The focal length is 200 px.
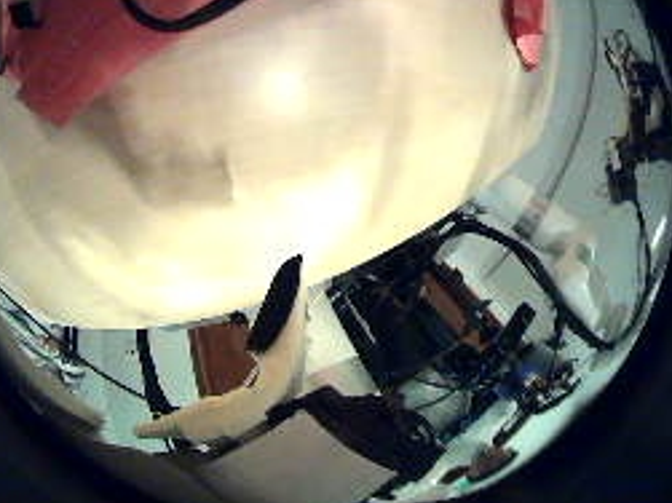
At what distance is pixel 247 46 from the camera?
3.8cm

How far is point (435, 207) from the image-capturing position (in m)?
0.21

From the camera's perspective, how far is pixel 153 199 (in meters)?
0.07

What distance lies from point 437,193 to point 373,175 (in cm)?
10.9

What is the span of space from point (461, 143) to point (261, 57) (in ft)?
0.60

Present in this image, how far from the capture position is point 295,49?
4.5 centimetres

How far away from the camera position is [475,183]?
0.24 metres

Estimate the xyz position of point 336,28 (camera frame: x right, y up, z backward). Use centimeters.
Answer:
(0.3, 8.0, -4.4)

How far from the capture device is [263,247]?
0.12 meters

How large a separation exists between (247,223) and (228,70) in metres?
0.08

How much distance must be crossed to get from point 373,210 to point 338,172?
0.06 metres

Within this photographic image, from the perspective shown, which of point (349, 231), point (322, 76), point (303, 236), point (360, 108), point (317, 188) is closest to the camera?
point (322, 76)

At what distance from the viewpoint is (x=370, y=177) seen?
12.2 cm

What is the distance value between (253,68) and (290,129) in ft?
0.10

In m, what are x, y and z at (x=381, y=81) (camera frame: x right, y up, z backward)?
(0.025, 0.076, -0.072)

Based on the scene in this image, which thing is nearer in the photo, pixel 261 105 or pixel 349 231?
pixel 261 105

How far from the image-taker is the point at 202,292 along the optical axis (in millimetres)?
137

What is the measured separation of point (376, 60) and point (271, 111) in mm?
54

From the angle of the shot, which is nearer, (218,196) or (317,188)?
(218,196)

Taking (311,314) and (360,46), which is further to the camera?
(311,314)

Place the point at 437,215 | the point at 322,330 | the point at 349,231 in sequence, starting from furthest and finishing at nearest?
the point at 437,215, the point at 322,330, the point at 349,231

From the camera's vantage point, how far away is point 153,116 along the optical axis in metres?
0.04

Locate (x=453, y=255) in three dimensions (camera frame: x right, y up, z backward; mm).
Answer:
(959, -101, -1629)
